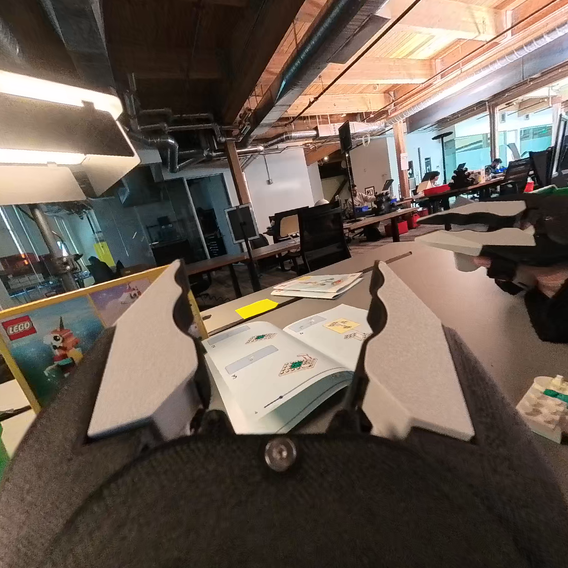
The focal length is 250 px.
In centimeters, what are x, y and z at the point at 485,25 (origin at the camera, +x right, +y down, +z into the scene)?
(331.4, -425.4, 413.2)

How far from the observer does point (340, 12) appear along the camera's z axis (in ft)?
7.737

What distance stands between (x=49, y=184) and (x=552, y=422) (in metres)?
0.814

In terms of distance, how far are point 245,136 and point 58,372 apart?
554.1 cm

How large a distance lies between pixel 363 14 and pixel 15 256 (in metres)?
6.232

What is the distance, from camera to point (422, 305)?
97 mm

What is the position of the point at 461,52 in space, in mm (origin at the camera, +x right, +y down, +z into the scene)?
(3530, -4605, 4997)

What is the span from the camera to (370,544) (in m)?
0.040

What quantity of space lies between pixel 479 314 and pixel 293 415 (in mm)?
261

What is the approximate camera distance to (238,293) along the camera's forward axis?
2.727m

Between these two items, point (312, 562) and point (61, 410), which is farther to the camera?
point (61, 410)

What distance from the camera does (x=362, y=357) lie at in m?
0.079

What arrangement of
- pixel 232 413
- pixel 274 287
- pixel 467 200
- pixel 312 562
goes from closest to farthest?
1. pixel 312 562
2. pixel 232 413
3. pixel 274 287
4. pixel 467 200

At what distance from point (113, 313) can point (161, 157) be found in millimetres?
5676

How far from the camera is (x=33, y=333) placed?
258 mm

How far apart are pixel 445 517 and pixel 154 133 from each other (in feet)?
18.138

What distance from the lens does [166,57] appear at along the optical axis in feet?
10.913

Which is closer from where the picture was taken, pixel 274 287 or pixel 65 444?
pixel 65 444

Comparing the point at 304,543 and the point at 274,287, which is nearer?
the point at 304,543

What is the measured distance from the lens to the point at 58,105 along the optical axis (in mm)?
343

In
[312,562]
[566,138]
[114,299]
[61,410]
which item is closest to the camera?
[312,562]

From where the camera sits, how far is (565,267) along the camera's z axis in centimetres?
24.4

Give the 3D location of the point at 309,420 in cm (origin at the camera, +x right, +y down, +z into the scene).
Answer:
(2.2, 11.5, 21.1)
